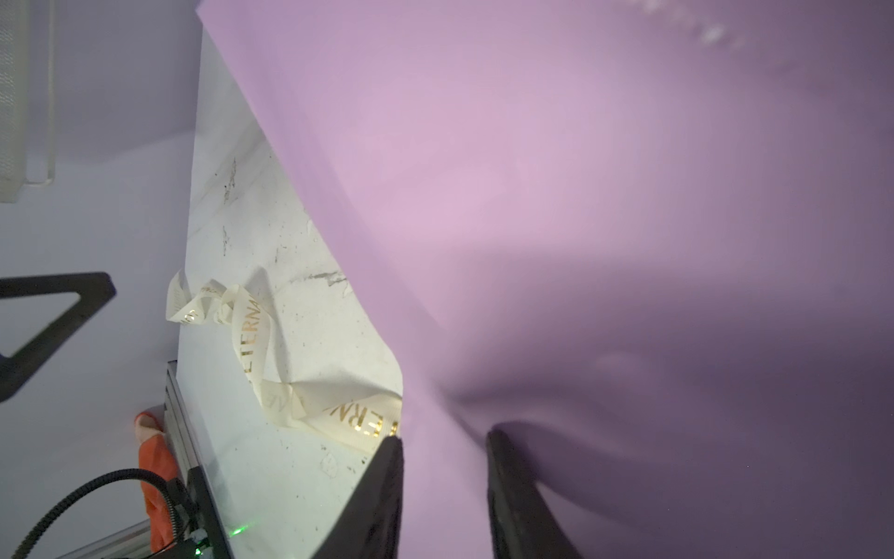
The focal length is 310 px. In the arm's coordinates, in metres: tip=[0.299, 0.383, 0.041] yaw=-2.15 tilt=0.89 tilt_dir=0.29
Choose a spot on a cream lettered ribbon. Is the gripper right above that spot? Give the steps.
Cream lettered ribbon: at (252, 348)
Going straight down, the gripper lands at: (475, 429)
Gap right in the picture ≈ -0.177 m
Gap up in the picture ≈ 0.007 m
Picture right, in the arm's axes = (cos(yaw), sin(yaw)) = (cos(-2.15), sin(-2.15)) = (-0.547, -0.837)
Picture up, in the arm's axes = (-sin(yaw), cos(yaw)) = (0.837, -0.547)
Move = gap right × picture right + gap up × picture up = -0.177 × (-0.547, -0.837) + 0.007 × (0.837, -0.547) = (0.103, 0.144) m
New position = tip + move = (0.299, 0.383) + (0.103, 0.144) = (0.402, 0.527) m
Length of the move = √(0.103² + 0.144²) = 0.177 m
Lined up (within 0.02 m)? 0.177 ≥ 0.02, so no
